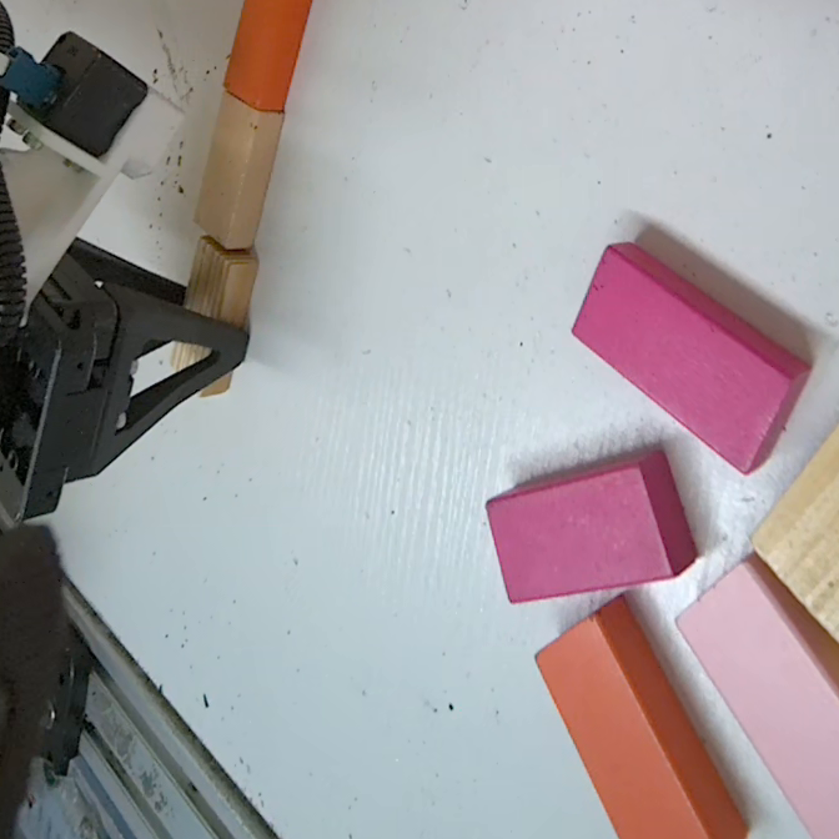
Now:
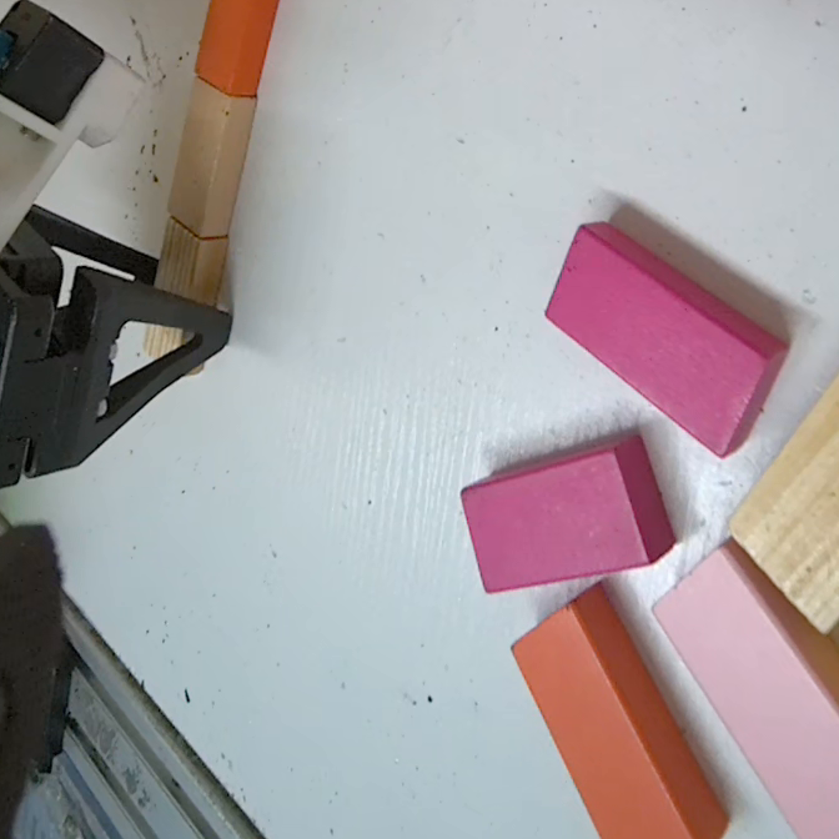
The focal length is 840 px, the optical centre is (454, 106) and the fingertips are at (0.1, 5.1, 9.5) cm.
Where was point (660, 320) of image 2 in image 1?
[685, 339]
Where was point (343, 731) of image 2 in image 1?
[364, 737]
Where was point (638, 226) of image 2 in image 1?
[664, 247]
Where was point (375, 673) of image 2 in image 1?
[396, 680]
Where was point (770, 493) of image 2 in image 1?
[794, 510]
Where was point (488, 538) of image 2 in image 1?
[512, 549]
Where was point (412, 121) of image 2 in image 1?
[440, 140]
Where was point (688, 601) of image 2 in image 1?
[710, 613]
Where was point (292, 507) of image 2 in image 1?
[314, 516]
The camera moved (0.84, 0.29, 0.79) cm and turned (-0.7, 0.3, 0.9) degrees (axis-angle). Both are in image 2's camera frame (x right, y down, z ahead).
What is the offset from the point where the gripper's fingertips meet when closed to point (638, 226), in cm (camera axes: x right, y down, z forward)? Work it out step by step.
In image 1: (664, 247)
Lens distortion: small
Corrected for the turn = (664, 247) rotated by (0.7, -0.3, -0.9) degrees = (661, 233)
Shift in x = 661 − 638 = 23 px
Pixels from centre = 661 − 454 = 207 px
Depth = (focal length × move right − pixels from centre × move ahead) ÷ shift = (840 × 0.84 − 207 × 0.79) ÷ 23 = (705.6 − 163.53) ÷ 23 = 542.07 ÷ 23 = 23.6 cm
Right of the camera ≈ 5.2 cm
Down from the camera ≈ 3.1 cm
Offset = (right, down, depth) − fingertips = (5.2, 3.1, 23.6) − (0.1, 5.1, 9.5) = (5.1, -2.0, 14.1) cm
If I closed now, would that point be between the fingertips? no
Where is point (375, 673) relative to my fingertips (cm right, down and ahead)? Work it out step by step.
In image 1: (396, 680)
Lens distortion: small
Corrected for the turn = (396, 680) rotated by (0.7, -0.3, -0.9) degrees = (401, 666)
Shift in x = 401 − 375 = 26 px
Pixels from centre = 401 − 454 = -53 px
Depth = (focal length × move right − pixels from centre × move ahead) ÷ shift = (840 × 0.84 − (-53) × 0.79) ÷ 26 = (705.6 − (-41.87)) ÷ 26 = 747.47 ÷ 26 = 28.7 cm
Right of the camera ≈ -2.8 cm
Down from the camera ≈ 18.1 cm
Offset = (right, down, depth) − fingertips = (-2.8, 18.1, 28.7) − (0.1, 5.1, 9.5) = (-2.9, 13.0, 19.2) cm
If I closed now, would that point be between the fingertips? no
